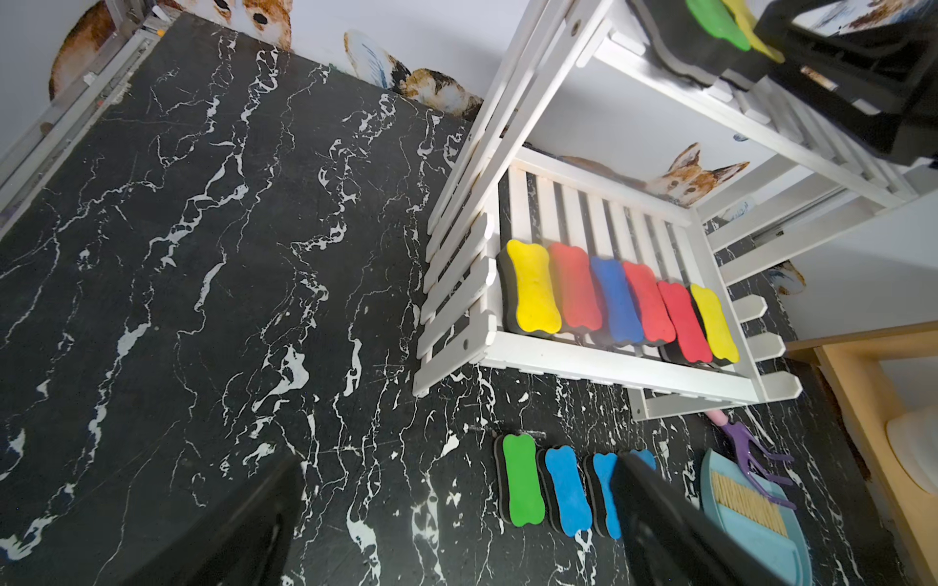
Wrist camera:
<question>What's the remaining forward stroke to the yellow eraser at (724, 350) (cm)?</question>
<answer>17.4</answer>
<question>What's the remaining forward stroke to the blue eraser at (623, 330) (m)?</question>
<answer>0.150</answer>
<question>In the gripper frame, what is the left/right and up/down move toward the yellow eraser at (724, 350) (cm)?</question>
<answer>right by 23.8, down by 9.2</answer>
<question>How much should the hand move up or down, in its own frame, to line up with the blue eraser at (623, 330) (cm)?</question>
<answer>down by 5.6</answer>
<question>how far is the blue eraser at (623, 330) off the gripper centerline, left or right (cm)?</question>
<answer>right by 12.8</answer>
